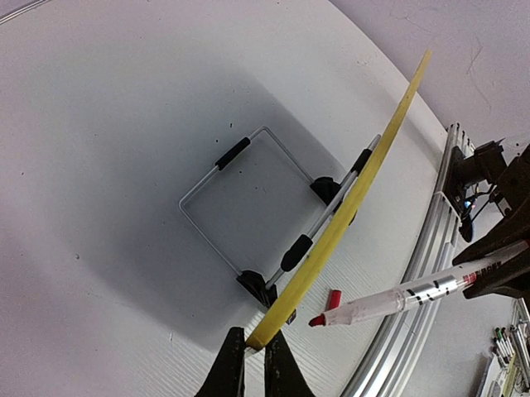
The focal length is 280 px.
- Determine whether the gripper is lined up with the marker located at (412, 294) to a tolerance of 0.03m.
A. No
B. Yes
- A
